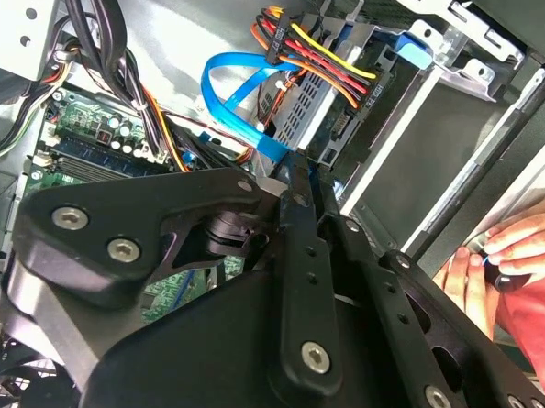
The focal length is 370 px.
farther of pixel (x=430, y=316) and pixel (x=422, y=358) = Pixel (x=430, y=316)
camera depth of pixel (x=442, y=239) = 19.8 cm
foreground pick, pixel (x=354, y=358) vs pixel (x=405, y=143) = Pixel (x=354, y=358)
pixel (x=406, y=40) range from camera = 15.8 cm
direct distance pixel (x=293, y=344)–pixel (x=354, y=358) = 2.1 cm
